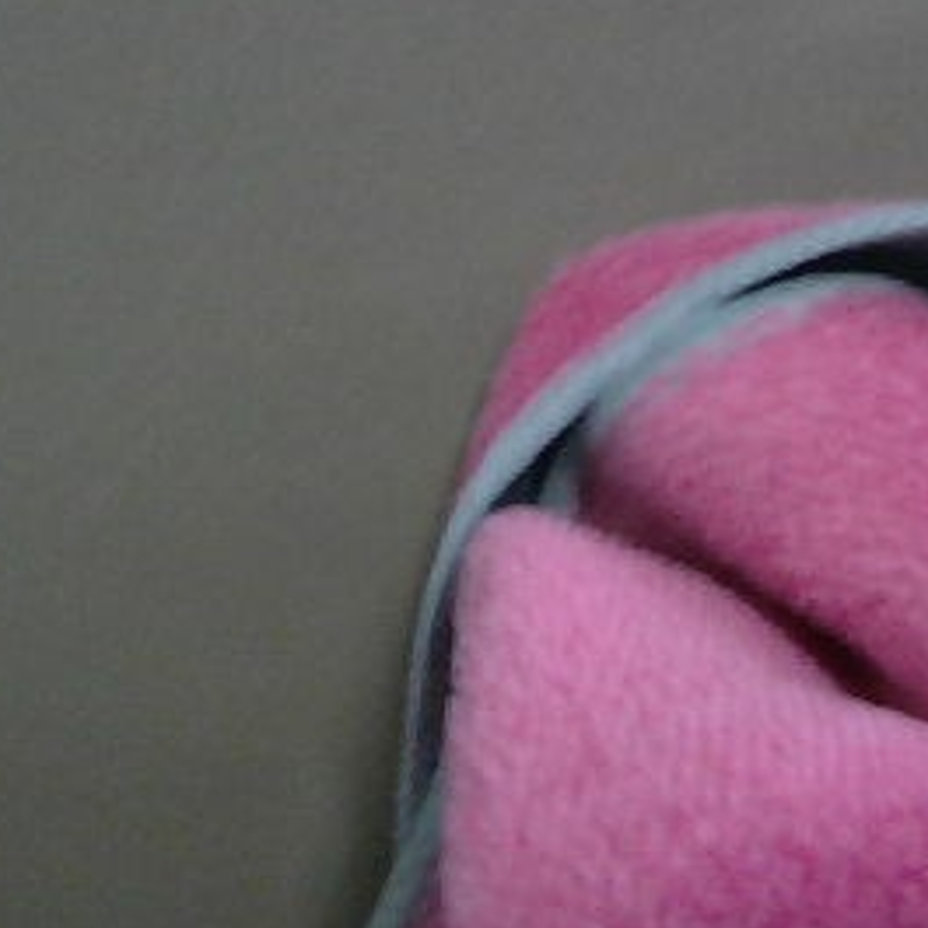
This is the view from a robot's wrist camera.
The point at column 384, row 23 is 0.0 centimetres above the table.
